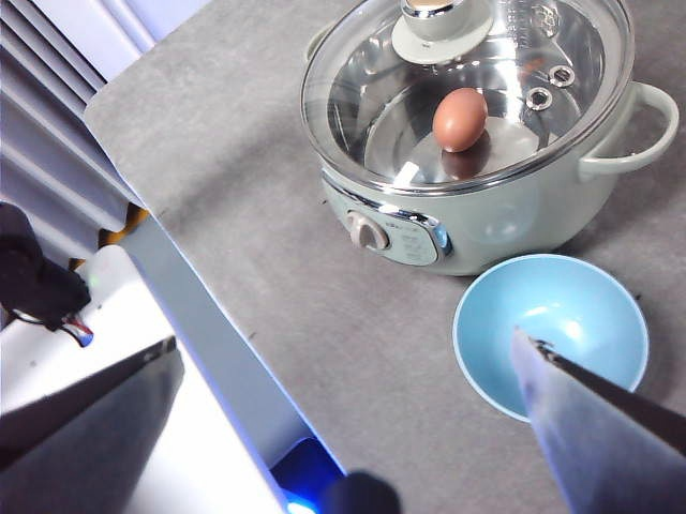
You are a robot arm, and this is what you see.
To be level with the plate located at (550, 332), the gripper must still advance 0.208 m.
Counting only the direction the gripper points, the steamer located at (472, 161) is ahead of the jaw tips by 0.309 m.
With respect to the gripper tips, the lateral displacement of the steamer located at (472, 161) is 0.106 m right.
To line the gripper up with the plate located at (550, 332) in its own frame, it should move 0.152 m right and 0.116 m down.
